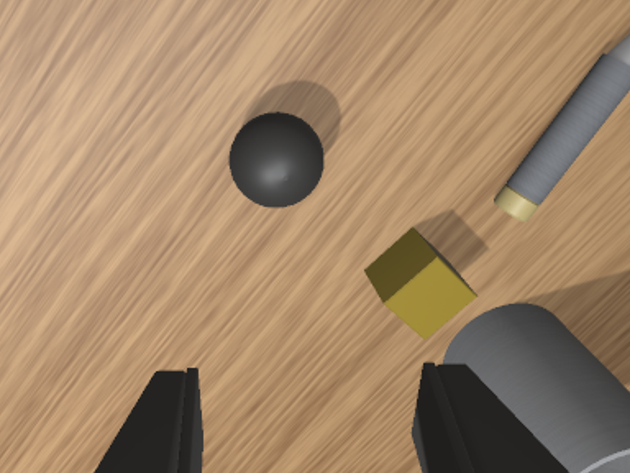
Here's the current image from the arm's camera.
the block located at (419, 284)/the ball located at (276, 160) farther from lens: block
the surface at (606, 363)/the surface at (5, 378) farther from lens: surface at (606, 363)
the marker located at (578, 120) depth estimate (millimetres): 305
